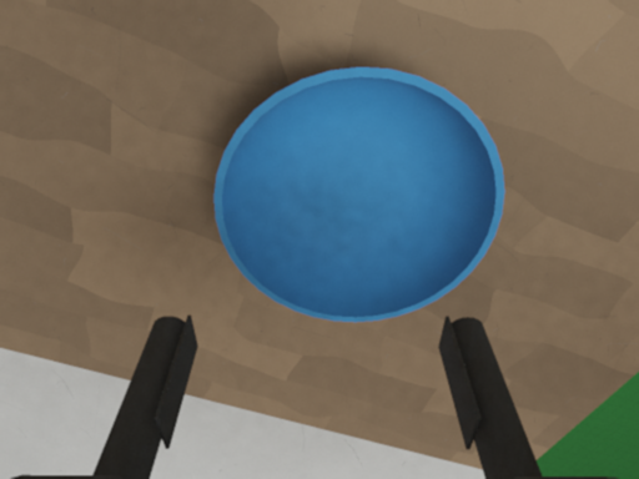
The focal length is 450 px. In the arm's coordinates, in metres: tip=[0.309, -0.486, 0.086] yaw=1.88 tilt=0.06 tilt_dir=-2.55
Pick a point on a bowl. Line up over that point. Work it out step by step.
Bowl: at (358, 195)
Spot straight below the gripper: (322, 178)
Gap right in the picture ≈ 0.016 m
Gap up in the picture ≈ -0.008 m
Picture right, in the arm's axes = (cos(yaw), sin(yaw)) = (cos(1.88), sin(1.88)) = (-0.304, 0.953)
Picture up, in the arm's axes = (-sin(yaw), cos(yaw)) = (-0.953, -0.304)
Move = gap right × picture right + gap up × picture up = 0.016 × (-0.304, 0.953) + (-0.008) × (-0.953, -0.304) = (0.003, 0.018) m
Goal = tip + move = (0.309, -0.486) + (0.003, 0.018) = (0.312, -0.468) m
Length of the move = √(0.003² + 0.018²) = 0.018 m
Lined up already (within 0.02 m)? 0.018 < 0.02, so yes
